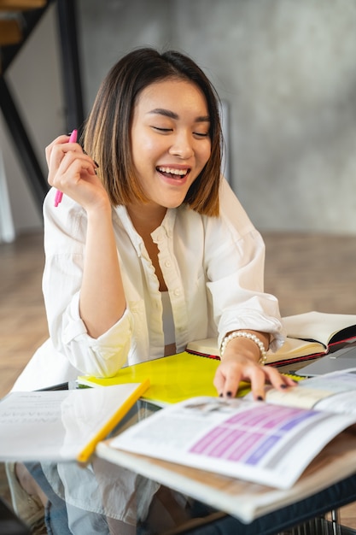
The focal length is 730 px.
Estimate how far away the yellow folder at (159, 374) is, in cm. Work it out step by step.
Opposite edges: (80, 384), (216, 359)
True size across the line of sight ≈ 21.0 cm
Size in pixels = sqrt((216 - 80)^2 + (384 - 359)^2) = 138 px
Depth = focal length * true size / size in pixels = 730 * 21.0 / 138 = 111.1 cm
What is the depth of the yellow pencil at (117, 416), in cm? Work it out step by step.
Opposite edges: (147, 380), (79, 462)
True size across the line of sight ≈ 12.7 cm
Size in pixels = sqrt((147 - 79)^2 + (462 - 380)^2) = 107 px
Depth = focal length * true size / size in pixels = 730 * 12.7 / 107 = 86.6 cm
